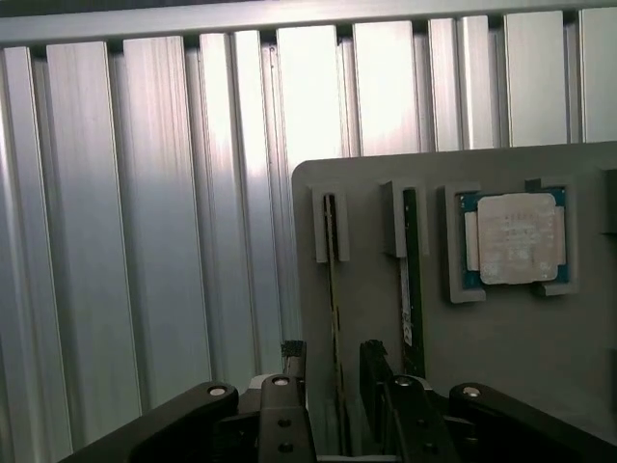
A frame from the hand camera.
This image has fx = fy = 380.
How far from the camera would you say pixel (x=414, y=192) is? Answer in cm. Estimated at 16.7 cm.
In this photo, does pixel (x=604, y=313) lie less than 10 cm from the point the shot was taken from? No.
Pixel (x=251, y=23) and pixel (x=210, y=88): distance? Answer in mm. I'd say 39 mm.
